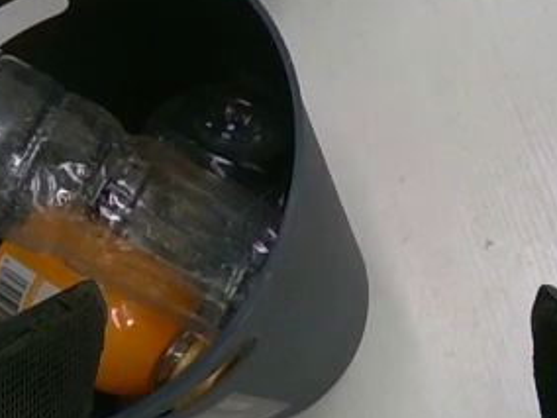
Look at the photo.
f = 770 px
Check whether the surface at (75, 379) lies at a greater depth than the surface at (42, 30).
No.
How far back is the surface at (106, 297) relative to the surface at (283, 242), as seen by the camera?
95 mm.
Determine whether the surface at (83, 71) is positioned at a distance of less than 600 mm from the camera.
Yes.
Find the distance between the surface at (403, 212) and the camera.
489 mm.
